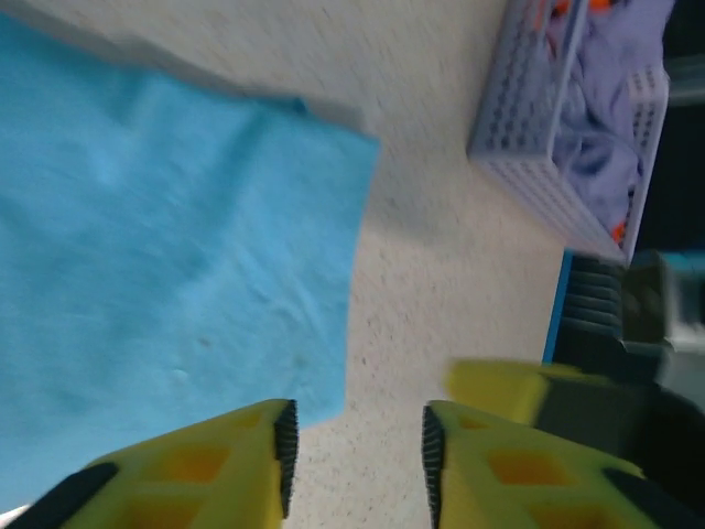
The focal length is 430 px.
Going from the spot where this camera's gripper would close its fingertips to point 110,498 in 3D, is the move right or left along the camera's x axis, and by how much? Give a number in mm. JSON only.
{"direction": "left", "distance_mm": 33}

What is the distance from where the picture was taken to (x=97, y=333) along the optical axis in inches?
7.21

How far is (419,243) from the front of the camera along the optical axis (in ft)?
1.22

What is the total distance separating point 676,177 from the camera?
1.976 ft

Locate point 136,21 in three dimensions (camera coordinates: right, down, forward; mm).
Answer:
(-100, -112, 197)

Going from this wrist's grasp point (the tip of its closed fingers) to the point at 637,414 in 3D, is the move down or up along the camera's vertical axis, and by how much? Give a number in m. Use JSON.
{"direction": "down", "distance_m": 0.020}

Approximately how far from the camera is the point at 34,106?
0.521 feet

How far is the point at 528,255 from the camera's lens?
1.756 feet

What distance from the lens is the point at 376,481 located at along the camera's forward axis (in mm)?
378

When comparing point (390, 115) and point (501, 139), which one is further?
point (501, 139)

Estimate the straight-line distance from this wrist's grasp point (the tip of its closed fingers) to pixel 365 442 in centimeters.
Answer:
29.2

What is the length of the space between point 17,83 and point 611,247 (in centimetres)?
57.0

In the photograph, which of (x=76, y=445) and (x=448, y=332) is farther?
(x=448, y=332)

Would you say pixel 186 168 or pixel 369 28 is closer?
pixel 186 168

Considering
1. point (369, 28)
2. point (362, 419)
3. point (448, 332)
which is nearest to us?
point (369, 28)

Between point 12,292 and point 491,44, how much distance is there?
42.5 cm

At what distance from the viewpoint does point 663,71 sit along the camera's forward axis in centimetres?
54.5

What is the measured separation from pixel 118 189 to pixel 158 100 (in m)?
0.04

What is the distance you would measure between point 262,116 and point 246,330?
0.12 metres

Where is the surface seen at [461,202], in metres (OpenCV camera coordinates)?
(0.104, -0.059, 0.411)

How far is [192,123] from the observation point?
0.674ft

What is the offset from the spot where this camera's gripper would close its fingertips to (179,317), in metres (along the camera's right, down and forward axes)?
(-0.086, -0.008, 0.115)

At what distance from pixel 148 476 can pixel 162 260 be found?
153mm

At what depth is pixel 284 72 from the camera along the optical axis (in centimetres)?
25.6

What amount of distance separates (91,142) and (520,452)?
0.614ft

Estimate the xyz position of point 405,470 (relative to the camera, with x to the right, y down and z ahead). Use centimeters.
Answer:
(5.1, 19.8, 41.0)

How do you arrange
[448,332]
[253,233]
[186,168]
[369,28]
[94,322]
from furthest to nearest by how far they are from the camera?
[448,332], [369,28], [253,233], [186,168], [94,322]
